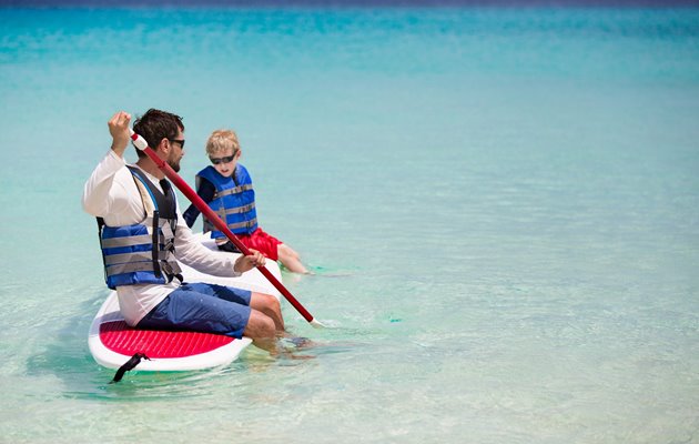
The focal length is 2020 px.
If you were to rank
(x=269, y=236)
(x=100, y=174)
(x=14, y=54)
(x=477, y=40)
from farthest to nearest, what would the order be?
(x=477, y=40)
(x=14, y=54)
(x=269, y=236)
(x=100, y=174)

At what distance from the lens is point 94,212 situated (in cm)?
814

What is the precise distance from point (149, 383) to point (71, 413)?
1.62ft

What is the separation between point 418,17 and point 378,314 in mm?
45187

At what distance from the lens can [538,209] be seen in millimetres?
15234

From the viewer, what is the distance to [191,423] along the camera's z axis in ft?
26.5

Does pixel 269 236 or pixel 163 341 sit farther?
pixel 269 236

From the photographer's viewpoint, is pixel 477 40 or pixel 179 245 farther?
pixel 477 40

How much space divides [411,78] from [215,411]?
73.6 ft

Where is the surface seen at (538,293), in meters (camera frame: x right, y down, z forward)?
(1.08, 0.41, 11.49)

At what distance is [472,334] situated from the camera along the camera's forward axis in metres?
10.2

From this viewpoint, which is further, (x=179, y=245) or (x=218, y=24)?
(x=218, y=24)

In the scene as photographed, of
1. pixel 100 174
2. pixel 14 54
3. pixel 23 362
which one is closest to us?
pixel 100 174

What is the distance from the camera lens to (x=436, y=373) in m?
9.18

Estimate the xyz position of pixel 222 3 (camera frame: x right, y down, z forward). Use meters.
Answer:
(-3.94, -6.77, 62.62)

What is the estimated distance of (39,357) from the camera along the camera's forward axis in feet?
31.1

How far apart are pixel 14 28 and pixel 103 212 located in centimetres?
3726

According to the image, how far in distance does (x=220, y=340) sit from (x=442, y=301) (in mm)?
2716

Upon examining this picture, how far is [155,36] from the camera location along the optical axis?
42844 mm

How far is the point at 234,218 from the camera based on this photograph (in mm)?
11797

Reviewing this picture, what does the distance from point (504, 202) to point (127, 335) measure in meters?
7.29

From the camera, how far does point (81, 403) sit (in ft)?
27.6

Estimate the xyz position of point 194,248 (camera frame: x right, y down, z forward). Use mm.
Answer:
(-705, 119, 9187)
